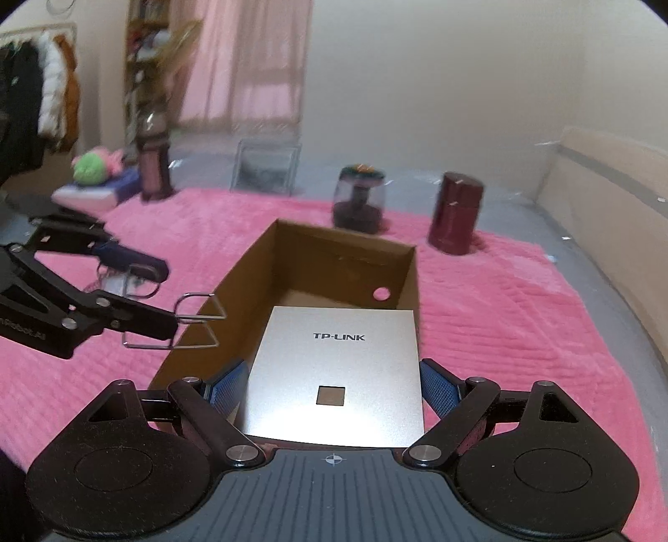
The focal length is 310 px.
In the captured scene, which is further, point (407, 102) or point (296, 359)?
point (407, 102)

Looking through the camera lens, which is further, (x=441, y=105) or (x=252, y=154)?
(x=441, y=105)

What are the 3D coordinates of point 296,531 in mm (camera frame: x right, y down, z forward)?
(-5, 38, 38)

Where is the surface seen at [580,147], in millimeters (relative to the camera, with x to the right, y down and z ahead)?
(1091, -614, 941)

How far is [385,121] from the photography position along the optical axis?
1.295 meters

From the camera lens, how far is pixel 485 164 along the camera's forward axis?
4.265 feet

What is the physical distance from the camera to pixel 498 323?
0.513 metres

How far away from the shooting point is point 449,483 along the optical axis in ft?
0.153

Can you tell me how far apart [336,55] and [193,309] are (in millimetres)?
1321

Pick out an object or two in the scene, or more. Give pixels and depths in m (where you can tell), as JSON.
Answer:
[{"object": "wire stand", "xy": [196, 319]}, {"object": "plush toy", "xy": [98, 165], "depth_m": 0.806}, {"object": "silver TP-LINK box", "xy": [338, 367], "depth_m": 0.139}, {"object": "tall bottle", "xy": [155, 167], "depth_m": 0.825}]

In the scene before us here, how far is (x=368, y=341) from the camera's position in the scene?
0.151 meters

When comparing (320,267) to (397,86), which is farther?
(397,86)

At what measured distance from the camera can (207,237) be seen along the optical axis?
0.672 metres

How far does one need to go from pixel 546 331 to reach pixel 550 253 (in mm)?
484

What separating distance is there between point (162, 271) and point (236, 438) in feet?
0.588

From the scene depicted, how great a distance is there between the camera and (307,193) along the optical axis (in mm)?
986

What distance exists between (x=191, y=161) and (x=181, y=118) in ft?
4.060

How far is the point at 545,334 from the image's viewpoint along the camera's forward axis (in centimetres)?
49.6
